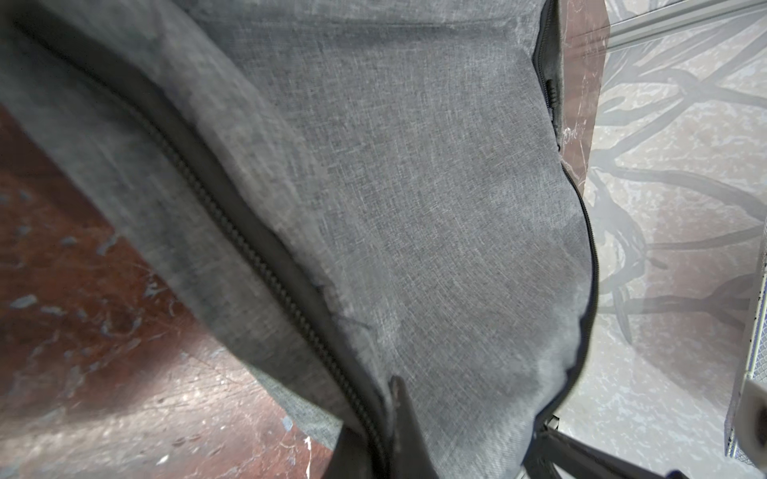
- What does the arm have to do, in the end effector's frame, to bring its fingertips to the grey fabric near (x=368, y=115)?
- 0.5 cm to the left, 8.1 cm up, 5.4 cm forward
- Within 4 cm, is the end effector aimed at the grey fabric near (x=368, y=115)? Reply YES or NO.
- NO
